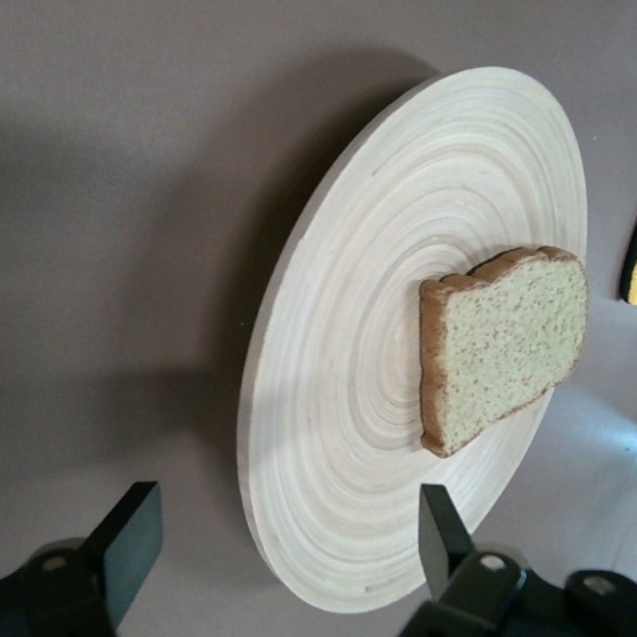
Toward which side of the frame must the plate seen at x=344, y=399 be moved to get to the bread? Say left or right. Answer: Right
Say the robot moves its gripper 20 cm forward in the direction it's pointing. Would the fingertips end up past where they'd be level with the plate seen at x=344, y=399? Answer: Yep
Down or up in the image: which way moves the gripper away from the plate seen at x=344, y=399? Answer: Down
